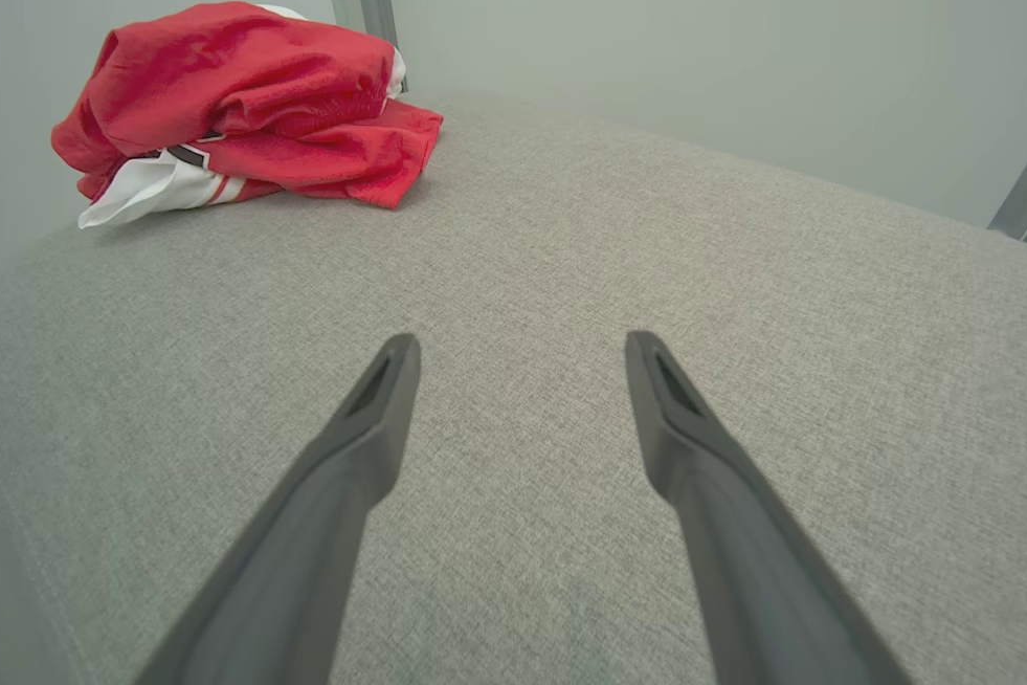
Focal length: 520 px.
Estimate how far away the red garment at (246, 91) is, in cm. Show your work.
Real span ≈ 12.7 cm
Endpoints: (244, 198), (249, 4)
Span in the image = √((249 - 244)² + (198 - 4)²) = 194 px
Distance = focal length × real span / span in the image = 520 × 12.7 / 194 = 34.0 cm
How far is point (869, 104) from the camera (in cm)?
56.5
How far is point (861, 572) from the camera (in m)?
0.161
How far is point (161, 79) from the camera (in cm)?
32.2
